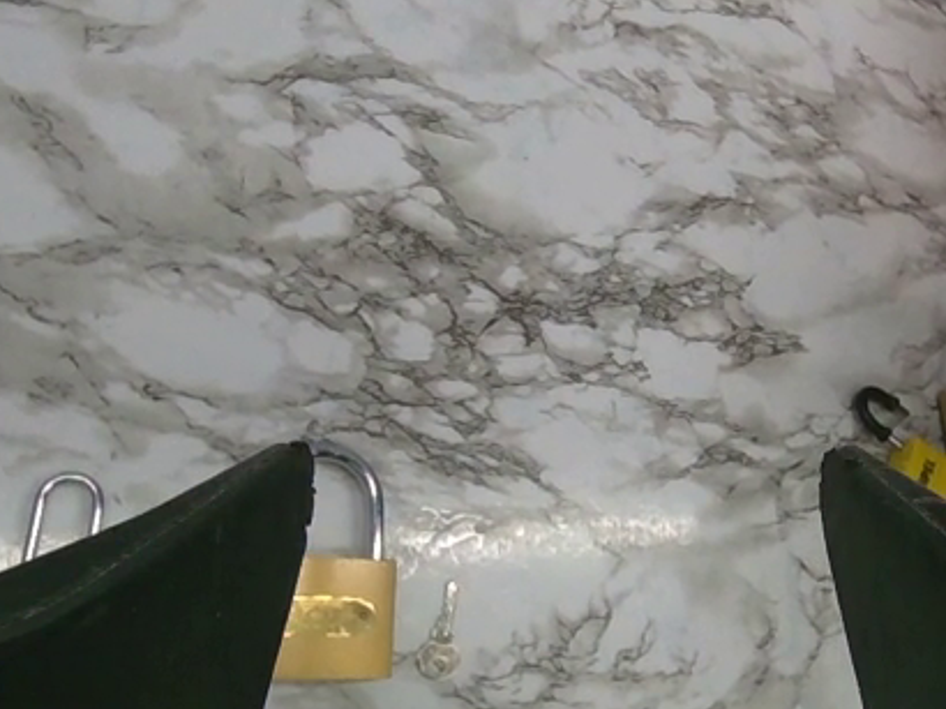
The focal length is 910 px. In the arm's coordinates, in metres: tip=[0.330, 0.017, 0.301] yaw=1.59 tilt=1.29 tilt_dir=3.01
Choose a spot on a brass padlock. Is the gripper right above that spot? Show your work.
Brass padlock: pixel (342, 620)
Where the gripper would land: (269, 613)
Offset right in the picture ≈ 0.028 m
Offset up in the picture ≈ -0.003 m
Picture right, in the arm's axes = (cos(yaw), sin(yaw)) = (cos(1.59), sin(1.59)) = (-0.019, 1.000)
Picture up, in the arm's axes = (-sin(yaw), cos(yaw)) = (-1.000, -0.019)
Move = offset right × picture right + offset up × picture up = 0.028 × (-0.019, 1.000) + (-0.003) × (-1.000, -0.019) = (0.002, 0.028) m
New position = tip + move = (0.330, 0.017) + (0.002, 0.028) = (0.332, 0.045) m
Length of the move = √(0.002² + 0.028²) = 0.028 m
Lined up (within 0.02 m)? 0.028 ≥ 0.02, so no
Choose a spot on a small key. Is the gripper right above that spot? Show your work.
Small key: pixel (439, 659)
Where the gripper would land: (269, 613)
Offset right in the picture ≈ 0.077 m
Offset up in the picture ≈ -0.016 m
Picture right, in the arm's axes = (cos(yaw), sin(yaw)) = (cos(1.59), sin(1.59)) = (-0.019, 1.000)
Picture up, in the arm's axes = (-sin(yaw), cos(yaw)) = (-1.000, -0.019)
Move = offset right × picture right + offset up × picture up = 0.077 × (-0.019, 1.000) + (-0.016) × (-1.000, -0.019) = (0.015, 0.077) m
New position = tip + move = (0.330, 0.017) + (0.015, 0.077) = (0.345, 0.094) m
Length of the move = √(0.015² + 0.077²) = 0.078 m
Lined up (within 0.02 m)? 0.078 ≥ 0.02, so no
